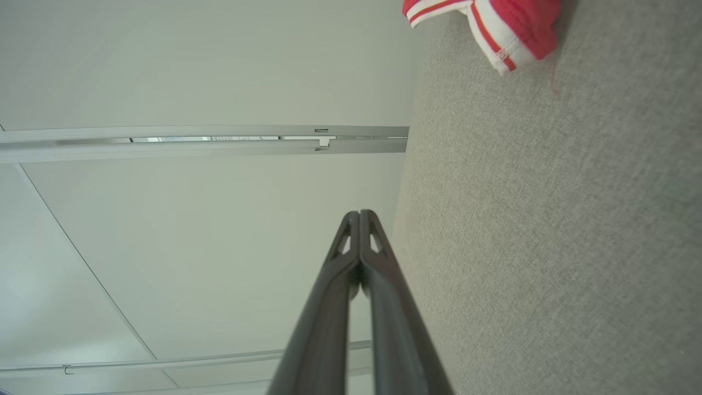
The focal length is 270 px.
Subtracting the depth of the spot at (377, 113) from that of the spot at (175, 323) gives 36 centimetres.
Subtracting the depth of the spot at (514, 371) from that of the spot at (307, 151) gives 48 centimetres.
Relative to the camera, the spot at (101, 18) sits at a depth of 49 centimetres.
The vector from the spot at (157, 105) to the spot at (175, 323) has a length of 81 centimetres.
